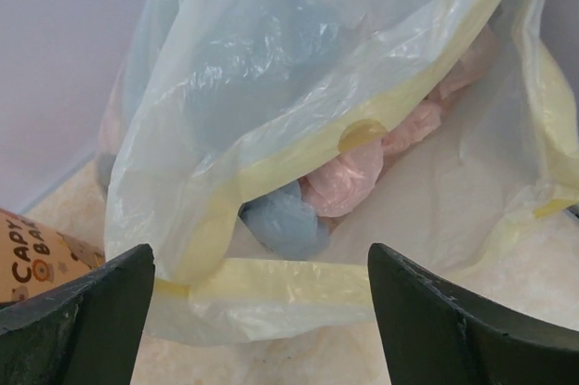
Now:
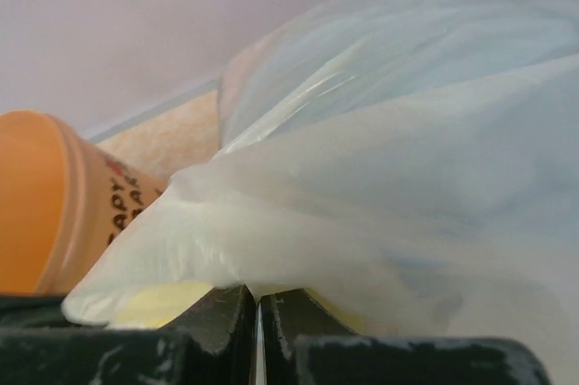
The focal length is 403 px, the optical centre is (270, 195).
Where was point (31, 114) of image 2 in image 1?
out of view
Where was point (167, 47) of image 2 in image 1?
[48, 124]
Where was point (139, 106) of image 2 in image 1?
[35, 188]
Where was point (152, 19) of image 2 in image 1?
[28, 101]
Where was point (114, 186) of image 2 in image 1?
[11, 225]
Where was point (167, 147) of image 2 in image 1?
[69, 213]
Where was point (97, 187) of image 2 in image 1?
out of view
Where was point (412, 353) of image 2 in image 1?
on the gripper
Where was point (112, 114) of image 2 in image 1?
[10, 203]
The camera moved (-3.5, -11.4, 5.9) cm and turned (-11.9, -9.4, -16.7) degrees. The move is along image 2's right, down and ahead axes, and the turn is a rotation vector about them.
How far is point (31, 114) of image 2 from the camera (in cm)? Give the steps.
Same point in image 1: out of view, so can't triangulate
Depth ≈ 37.9 cm
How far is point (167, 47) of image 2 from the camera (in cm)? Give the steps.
Same point in image 1: (48, 124)
Lens distortion: small
Corrected for the turn = (48, 124) rotated by (11.9, 9.4, 16.7) degrees = (155, -11)
Parallax in y = -11 - 47 = -58 px
Pixels from centre = -11 - 195 = -206 px
Depth = (focal length × move down - pixels from centre × move ahead) / parallax = (403 × (-11.4) - (-206) × 5.9) / (-58) = (-4594.2 - (-1215.4)) / (-58) = -3378.8 / (-58) = 58.3 cm
